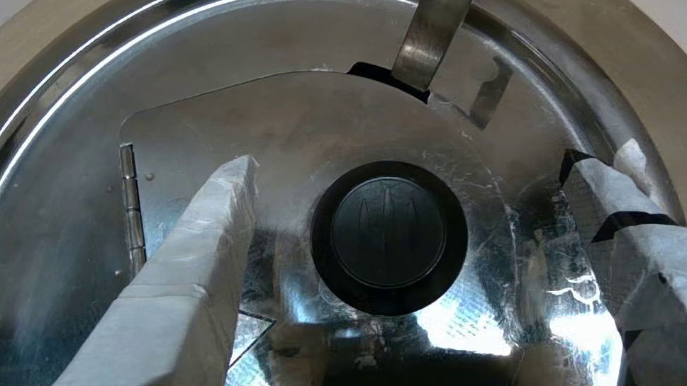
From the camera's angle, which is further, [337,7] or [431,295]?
[337,7]

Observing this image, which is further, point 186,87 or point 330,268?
point 186,87

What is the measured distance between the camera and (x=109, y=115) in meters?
0.170

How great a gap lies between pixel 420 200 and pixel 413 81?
0.174ft

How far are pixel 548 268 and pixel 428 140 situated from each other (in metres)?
0.056

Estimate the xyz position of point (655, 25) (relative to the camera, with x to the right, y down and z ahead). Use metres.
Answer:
(0.109, -0.059, 0.151)

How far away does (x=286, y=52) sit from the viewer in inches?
6.68

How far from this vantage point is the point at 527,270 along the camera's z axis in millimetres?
136

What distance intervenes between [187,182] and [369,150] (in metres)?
0.062

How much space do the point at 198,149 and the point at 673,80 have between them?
6.39 inches

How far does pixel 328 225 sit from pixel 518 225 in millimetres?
61

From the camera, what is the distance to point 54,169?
16.6cm

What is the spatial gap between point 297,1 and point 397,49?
44mm

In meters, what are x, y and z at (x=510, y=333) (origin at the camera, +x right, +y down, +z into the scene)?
(0.049, 0.041, 0.131)

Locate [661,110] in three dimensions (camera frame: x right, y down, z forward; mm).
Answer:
(104, -27, 142)

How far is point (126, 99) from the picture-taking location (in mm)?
171

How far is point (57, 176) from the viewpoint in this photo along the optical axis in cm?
16.5

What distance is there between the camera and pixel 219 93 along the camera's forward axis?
0.167 metres

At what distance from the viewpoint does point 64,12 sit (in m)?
0.179

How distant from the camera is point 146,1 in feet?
0.577

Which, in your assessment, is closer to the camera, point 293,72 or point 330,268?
point 330,268
